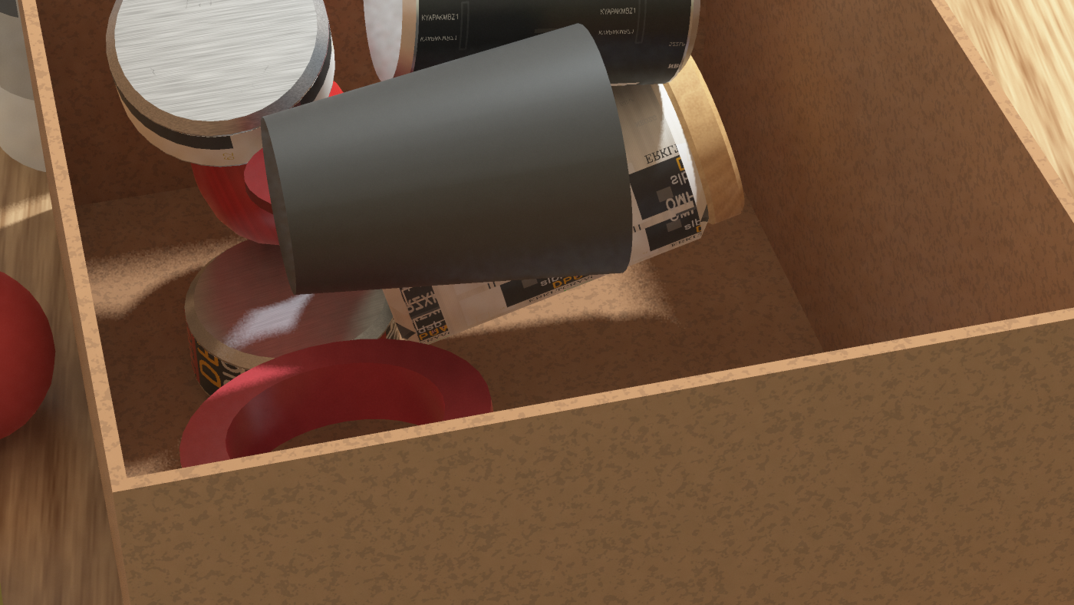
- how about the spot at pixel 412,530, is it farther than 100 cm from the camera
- no
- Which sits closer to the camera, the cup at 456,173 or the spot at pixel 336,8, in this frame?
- the cup at 456,173
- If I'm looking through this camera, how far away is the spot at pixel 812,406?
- 74.6 cm
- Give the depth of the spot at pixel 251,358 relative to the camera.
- 100.8 cm
